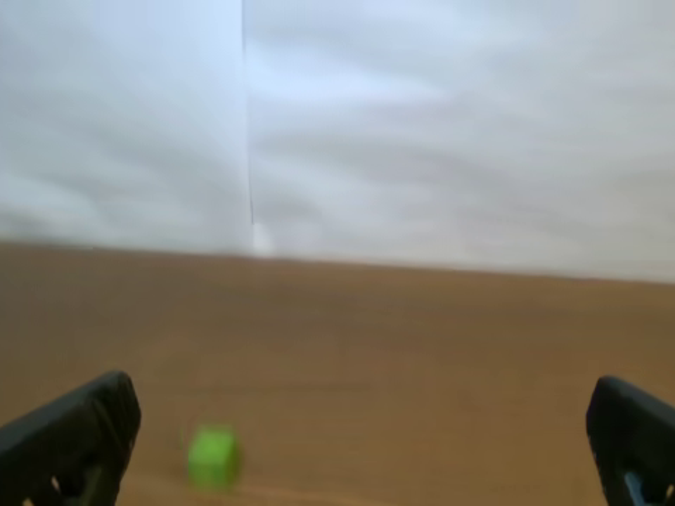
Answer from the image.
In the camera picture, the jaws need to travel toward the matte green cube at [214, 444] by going down.
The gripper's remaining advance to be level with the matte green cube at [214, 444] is 5.7 inches.
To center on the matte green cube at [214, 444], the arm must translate left.
